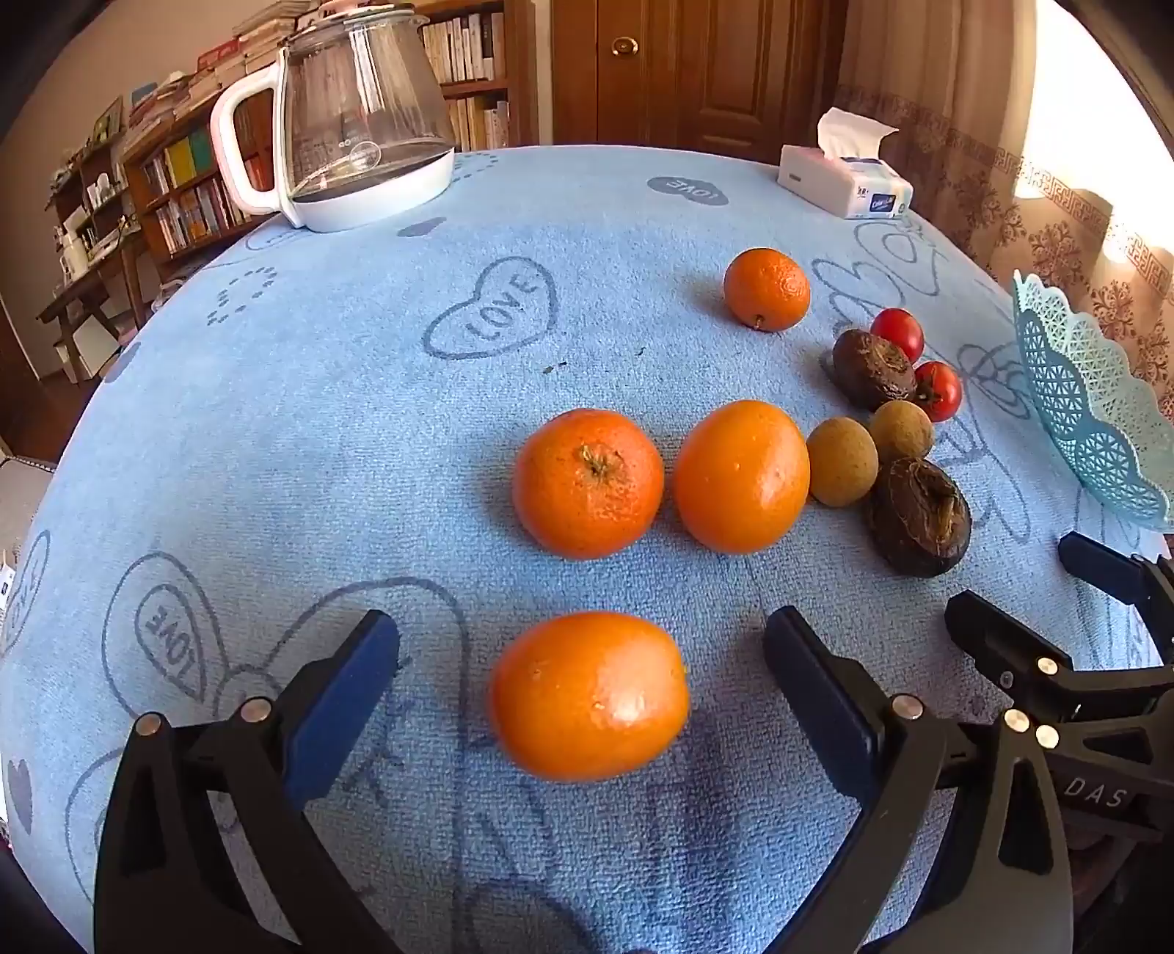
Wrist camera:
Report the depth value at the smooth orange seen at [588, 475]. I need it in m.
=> 0.104 m.
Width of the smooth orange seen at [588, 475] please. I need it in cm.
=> 3.7 cm.
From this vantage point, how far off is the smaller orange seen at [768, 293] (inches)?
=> 6.6 in.
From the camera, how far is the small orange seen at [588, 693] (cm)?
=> 7.3 cm.
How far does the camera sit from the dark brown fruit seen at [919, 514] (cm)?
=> 10.9 cm.
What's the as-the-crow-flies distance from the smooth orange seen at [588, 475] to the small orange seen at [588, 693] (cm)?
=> 5.0 cm.
